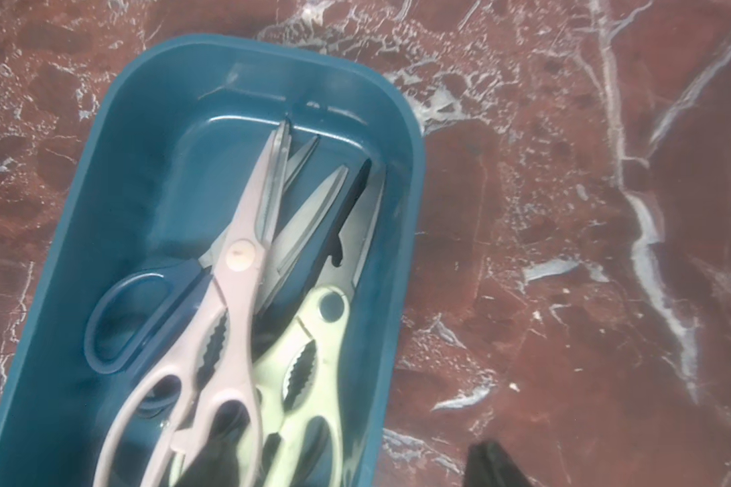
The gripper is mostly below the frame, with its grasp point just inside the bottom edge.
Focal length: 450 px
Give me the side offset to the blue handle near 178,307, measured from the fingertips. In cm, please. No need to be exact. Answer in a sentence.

Measured sideways from the fingers, the position of the blue handle near 178,307 is 9 cm left.

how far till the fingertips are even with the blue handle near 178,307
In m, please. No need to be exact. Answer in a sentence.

The fingertips would come level with the blue handle near 178,307 after a forward move of 0.13 m.

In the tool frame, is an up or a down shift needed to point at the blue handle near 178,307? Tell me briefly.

Go down.

